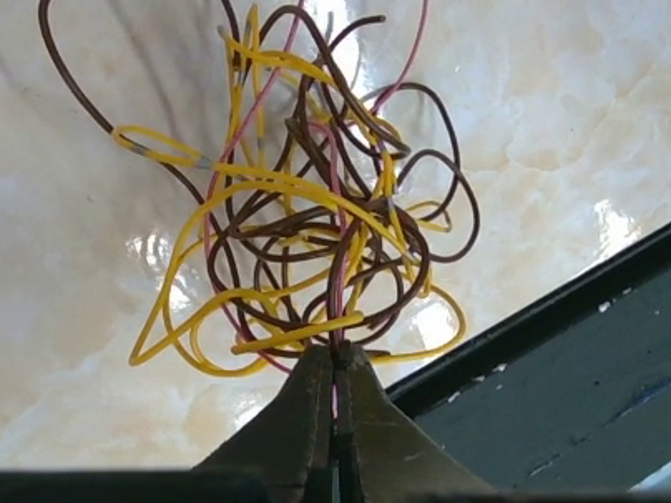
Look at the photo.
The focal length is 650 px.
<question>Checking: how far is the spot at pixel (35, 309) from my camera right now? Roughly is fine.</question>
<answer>Looks like 19 cm.</answer>
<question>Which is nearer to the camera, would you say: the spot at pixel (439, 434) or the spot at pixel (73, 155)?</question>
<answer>The closer one is the spot at pixel (73, 155).</answer>
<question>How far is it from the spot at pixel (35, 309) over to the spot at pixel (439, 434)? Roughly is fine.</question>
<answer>Close to 16 cm.</answer>
